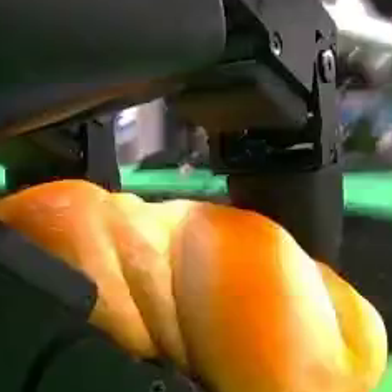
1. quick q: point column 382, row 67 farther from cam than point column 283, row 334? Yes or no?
Yes
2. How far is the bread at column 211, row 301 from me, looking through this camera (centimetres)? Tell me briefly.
Close to 11.4 centimeters.
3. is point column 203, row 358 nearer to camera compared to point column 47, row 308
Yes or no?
No
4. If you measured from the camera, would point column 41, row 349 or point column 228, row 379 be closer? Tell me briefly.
Closer: point column 41, row 349
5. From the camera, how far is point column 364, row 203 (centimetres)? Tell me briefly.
It's about 86.5 centimeters away.
